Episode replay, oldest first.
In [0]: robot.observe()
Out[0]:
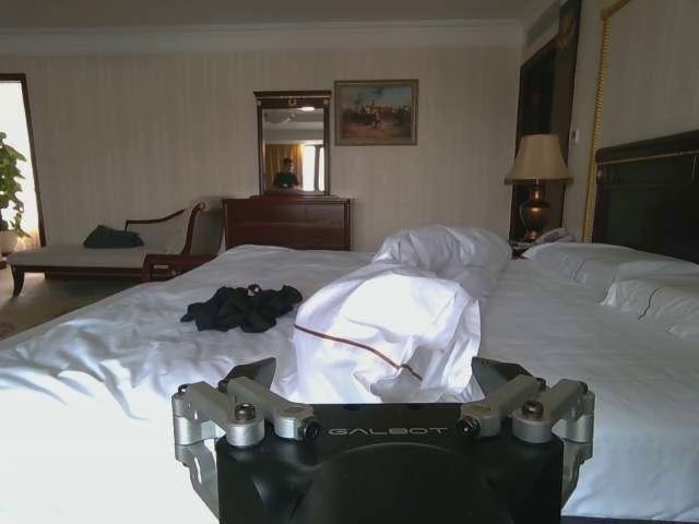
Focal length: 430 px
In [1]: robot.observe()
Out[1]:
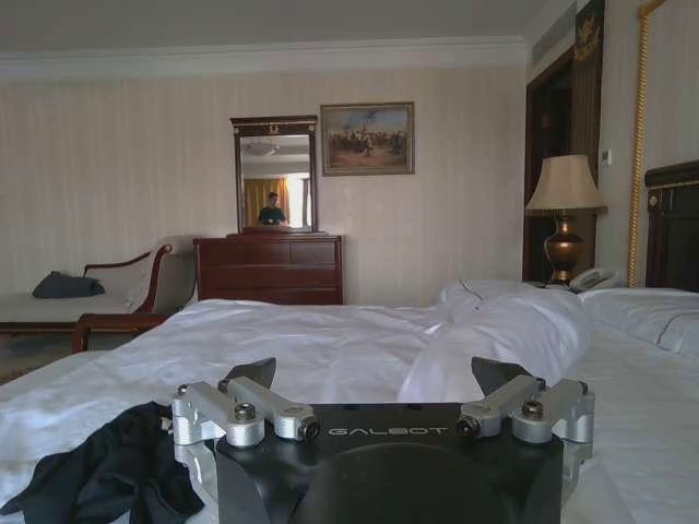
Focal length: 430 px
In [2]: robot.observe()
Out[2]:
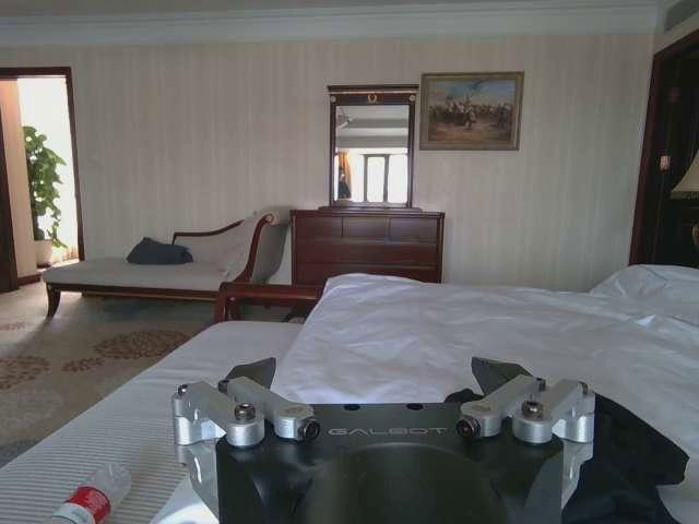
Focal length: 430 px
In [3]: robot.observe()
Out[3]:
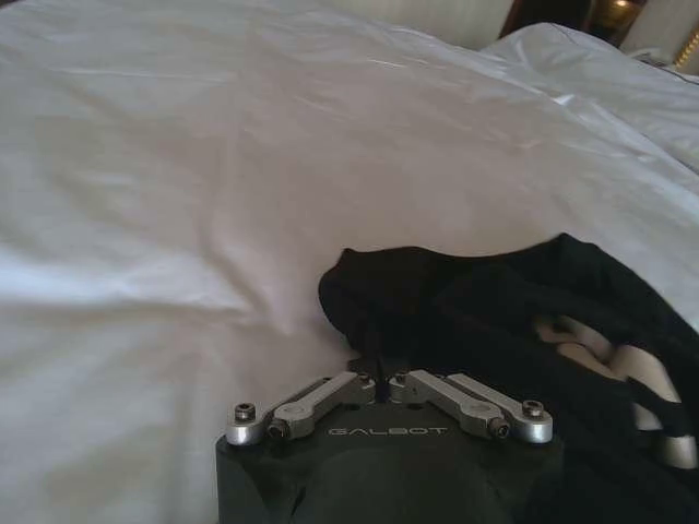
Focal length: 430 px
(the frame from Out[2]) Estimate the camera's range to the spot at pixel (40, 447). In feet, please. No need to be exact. 3 ft
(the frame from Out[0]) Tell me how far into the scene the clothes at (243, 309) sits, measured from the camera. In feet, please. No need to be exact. 3 ft
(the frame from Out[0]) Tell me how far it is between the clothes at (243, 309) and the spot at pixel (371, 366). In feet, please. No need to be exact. 2 ft
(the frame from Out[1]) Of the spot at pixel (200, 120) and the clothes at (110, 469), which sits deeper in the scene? the spot at pixel (200, 120)
